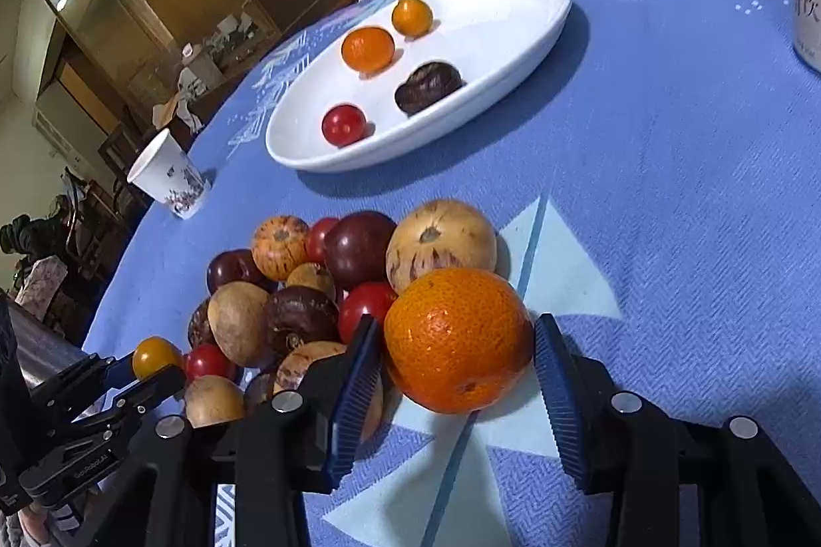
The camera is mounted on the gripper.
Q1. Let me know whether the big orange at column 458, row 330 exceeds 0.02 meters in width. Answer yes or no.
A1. yes

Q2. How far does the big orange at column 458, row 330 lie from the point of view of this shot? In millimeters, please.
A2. 104 millimeters

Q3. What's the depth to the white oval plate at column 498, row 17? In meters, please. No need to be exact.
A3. 0.31 meters

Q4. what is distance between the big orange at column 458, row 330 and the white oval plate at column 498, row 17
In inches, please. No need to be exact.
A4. 11 inches

